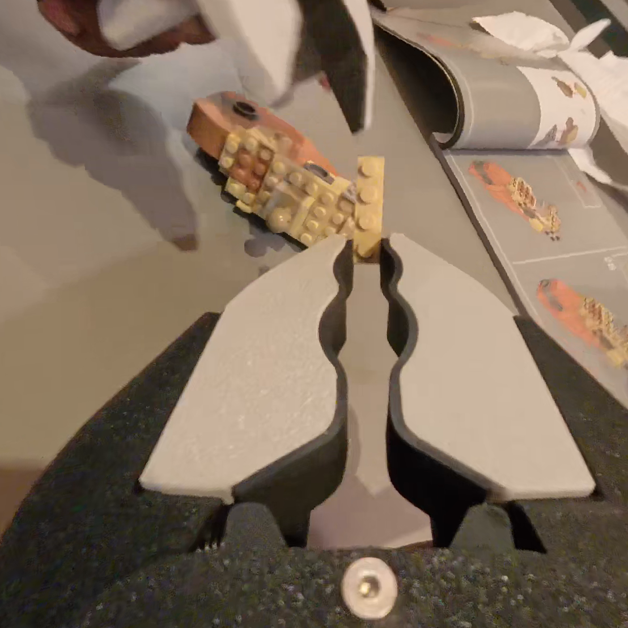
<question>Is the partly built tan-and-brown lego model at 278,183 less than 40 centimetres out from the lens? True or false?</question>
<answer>True</answer>
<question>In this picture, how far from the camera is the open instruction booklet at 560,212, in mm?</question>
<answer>~285 millimetres</answer>
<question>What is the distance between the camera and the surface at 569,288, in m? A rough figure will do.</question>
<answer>~0.25 metres</answer>
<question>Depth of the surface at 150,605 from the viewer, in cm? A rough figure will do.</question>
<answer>~5 centimetres</answer>
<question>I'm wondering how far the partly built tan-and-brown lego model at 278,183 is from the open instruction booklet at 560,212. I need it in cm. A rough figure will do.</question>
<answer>~20 centimetres</answer>
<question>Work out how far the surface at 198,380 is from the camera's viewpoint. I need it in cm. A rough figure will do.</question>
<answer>~8 centimetres</answer>
